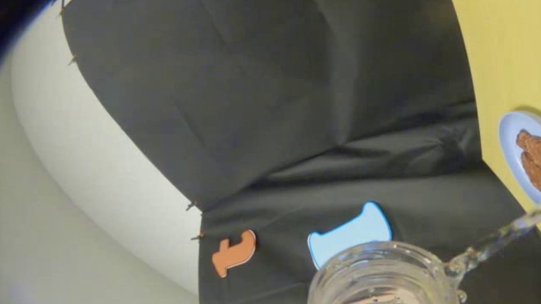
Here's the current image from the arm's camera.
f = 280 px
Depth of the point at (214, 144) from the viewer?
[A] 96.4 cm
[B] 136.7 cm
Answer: [B] 136.7 cm
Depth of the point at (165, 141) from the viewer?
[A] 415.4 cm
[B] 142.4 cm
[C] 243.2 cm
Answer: [B] 142.4 cm
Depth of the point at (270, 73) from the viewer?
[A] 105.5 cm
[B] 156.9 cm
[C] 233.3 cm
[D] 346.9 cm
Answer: [A] 105.5 cm
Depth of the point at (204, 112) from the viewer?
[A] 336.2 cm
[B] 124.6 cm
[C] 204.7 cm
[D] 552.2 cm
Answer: [B] 124.6 cm
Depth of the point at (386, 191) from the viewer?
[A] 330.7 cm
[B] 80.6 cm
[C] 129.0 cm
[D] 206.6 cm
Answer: [B] 80.6 cm
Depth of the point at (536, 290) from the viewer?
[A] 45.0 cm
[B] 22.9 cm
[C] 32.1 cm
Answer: [C] 32.1 cm
